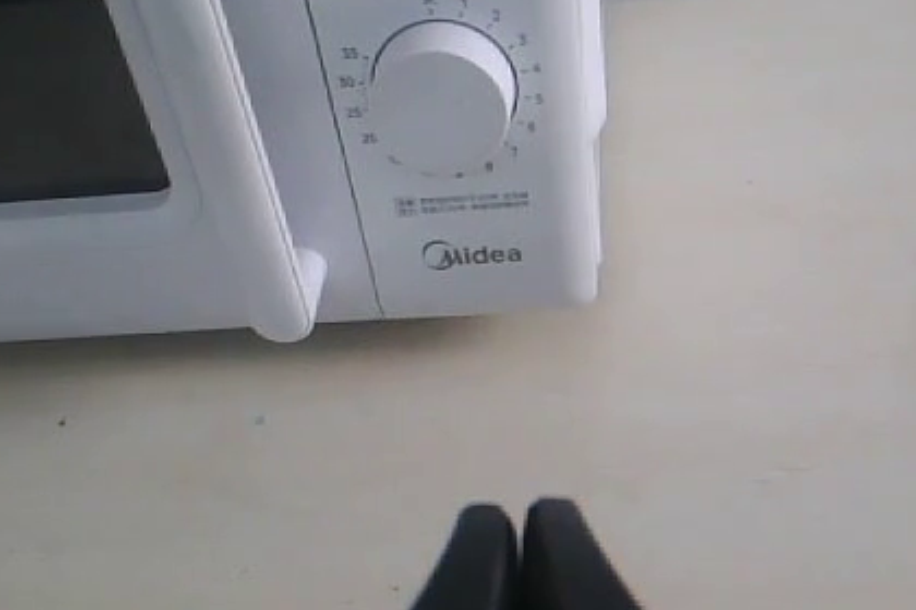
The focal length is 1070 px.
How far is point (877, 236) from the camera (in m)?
0.47
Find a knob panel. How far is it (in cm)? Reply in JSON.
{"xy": [441, 101], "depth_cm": 33.5}
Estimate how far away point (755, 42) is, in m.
0.63
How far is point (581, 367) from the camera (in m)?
0.42
